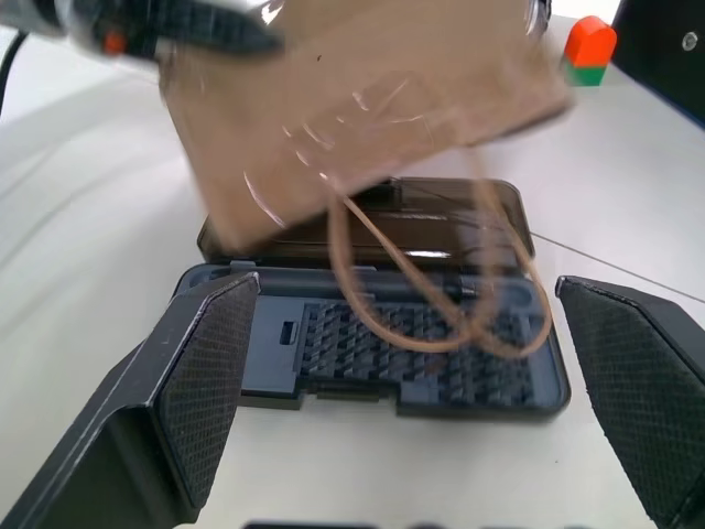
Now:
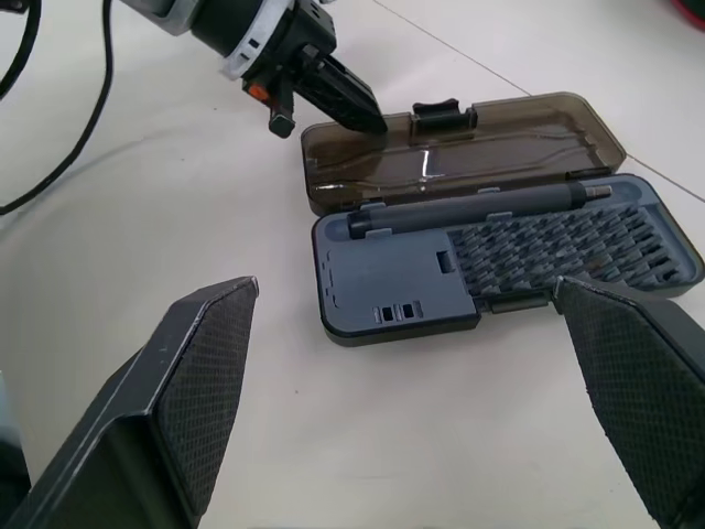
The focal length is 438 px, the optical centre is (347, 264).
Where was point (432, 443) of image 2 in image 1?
out of view
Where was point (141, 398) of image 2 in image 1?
on the gripper
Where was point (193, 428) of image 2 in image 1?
on the gripper
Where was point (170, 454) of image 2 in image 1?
on the gripper
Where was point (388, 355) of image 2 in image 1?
hidden
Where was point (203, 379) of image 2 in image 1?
on the gripper
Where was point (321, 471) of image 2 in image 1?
out of view
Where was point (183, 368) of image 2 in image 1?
on the gripper
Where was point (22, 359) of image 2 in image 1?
out of view
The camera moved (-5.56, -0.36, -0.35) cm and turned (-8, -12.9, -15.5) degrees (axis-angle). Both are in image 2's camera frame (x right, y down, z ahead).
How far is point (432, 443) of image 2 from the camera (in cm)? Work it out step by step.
In image 1: out of view, so can't triangulate
Depth: about 20.0 cm
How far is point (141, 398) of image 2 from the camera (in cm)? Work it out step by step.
In image 1: it moves with the camera, so can't triangulate
Depth: about 5.8 cm
